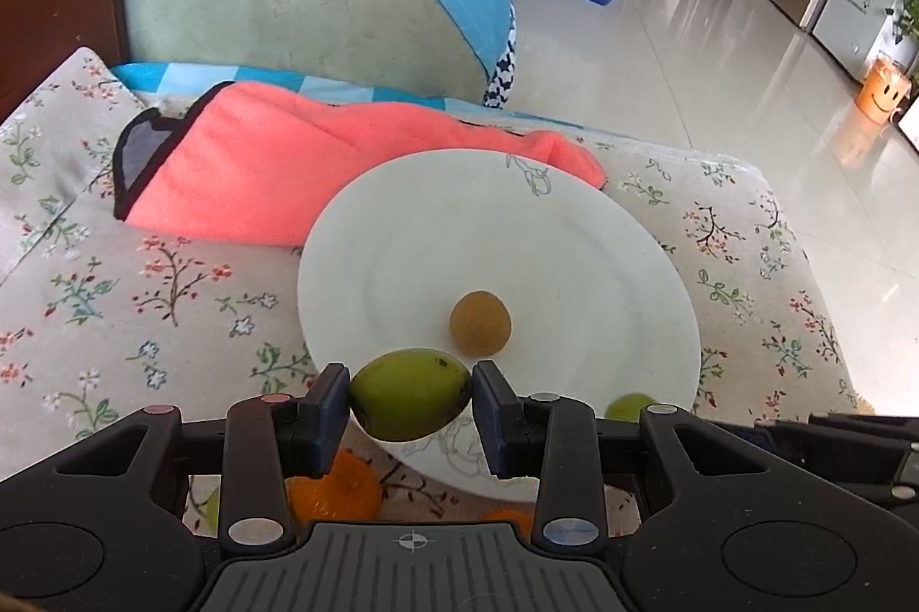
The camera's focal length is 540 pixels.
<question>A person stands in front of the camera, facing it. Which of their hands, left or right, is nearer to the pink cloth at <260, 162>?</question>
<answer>Right.</answer>
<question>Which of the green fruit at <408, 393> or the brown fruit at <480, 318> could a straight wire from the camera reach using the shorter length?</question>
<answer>The green fruit.</answer>
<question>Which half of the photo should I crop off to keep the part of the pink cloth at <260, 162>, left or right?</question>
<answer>Right.</answer>
